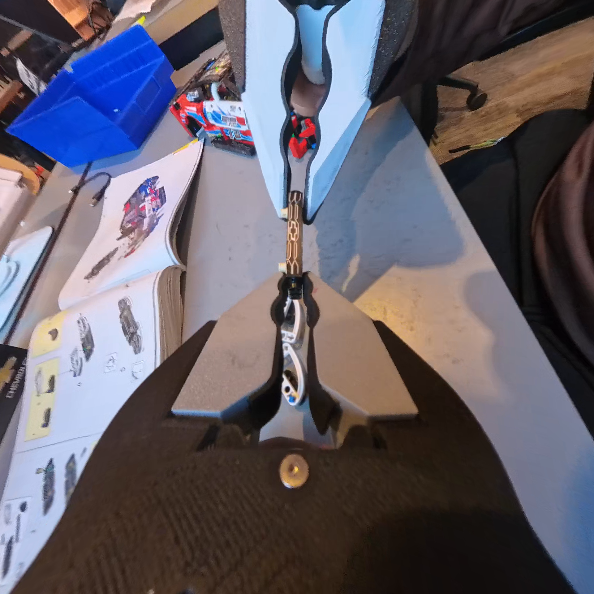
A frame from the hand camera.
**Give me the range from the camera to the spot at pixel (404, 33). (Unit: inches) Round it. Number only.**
4

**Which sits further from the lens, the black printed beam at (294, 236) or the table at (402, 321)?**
table

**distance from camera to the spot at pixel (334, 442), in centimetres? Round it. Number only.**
16

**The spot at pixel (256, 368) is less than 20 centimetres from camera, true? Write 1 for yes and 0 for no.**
1

